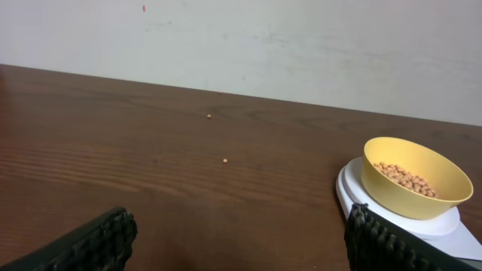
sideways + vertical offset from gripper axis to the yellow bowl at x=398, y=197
17.2 centimeters right, 10.7 centimeters down.
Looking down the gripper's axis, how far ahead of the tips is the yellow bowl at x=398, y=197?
14.0 centimeters.
